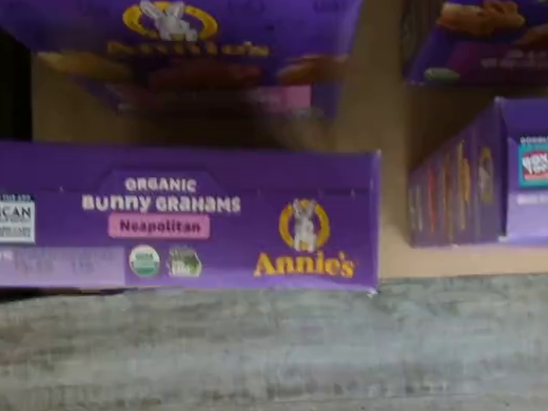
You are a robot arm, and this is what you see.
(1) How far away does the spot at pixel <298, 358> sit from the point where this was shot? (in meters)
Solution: 0.461
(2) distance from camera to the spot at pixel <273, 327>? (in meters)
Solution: 0.465
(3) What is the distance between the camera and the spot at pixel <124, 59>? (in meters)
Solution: 0.284
